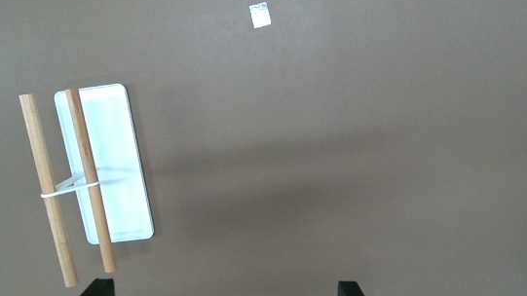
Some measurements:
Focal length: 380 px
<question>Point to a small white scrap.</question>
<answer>(261, 15)</answer>
